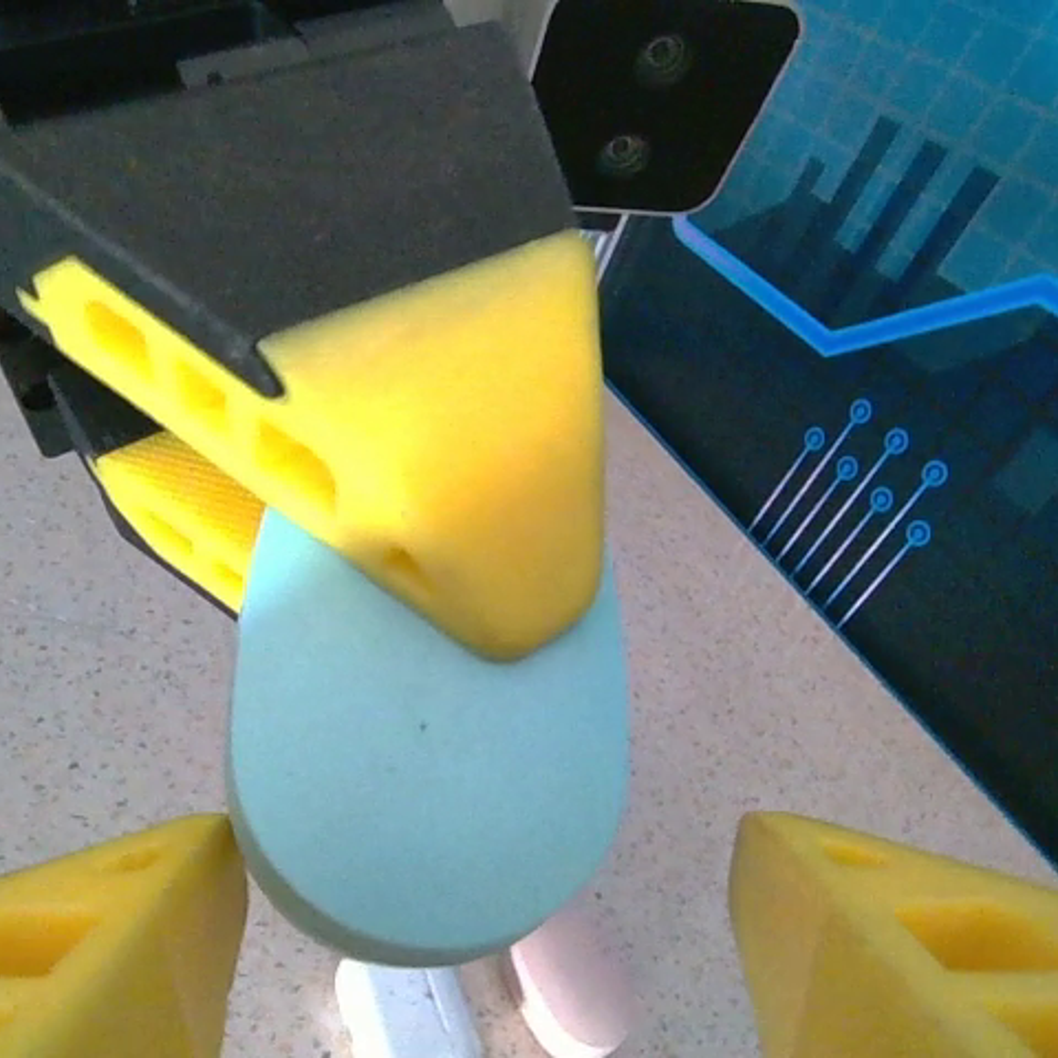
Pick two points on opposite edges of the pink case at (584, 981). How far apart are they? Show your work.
Real size ≈ 4.3 cm
Endpoints: (525, 1016), (618, 962)
Size in pixels = sqrt((618 - 525)^2 + (1016 - 962)^2) = 108 px
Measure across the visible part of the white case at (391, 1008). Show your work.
Real size ≈ 4.7 cm
Endpoints: (340, 1008), (468, 1008)
Size in pixels = 468 - 340 = 128 px
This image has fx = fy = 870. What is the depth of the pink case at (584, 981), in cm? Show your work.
Distance from the camera = focal length * real size / size in pixels = 870 * 4.3 / 108 = 34.6 cm
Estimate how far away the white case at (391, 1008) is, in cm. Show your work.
Distance from the camera = focal length * real size / size in pixels = 870 * 4.7 / 128 = 31.9 cm
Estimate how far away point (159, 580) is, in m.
0.453
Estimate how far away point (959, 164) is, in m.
0.568
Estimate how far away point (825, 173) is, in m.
0.652
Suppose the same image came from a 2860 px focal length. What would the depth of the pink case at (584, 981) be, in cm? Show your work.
Distance from the camera = focal length * real size / size in pixels = 2860 * 4.3 / 108 = 113.9 cm
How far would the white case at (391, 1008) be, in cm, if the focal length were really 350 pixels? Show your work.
Distance from the camera = focal length * real size / size in pixels = 350 * 4.7 / 128 = 12.9 cm
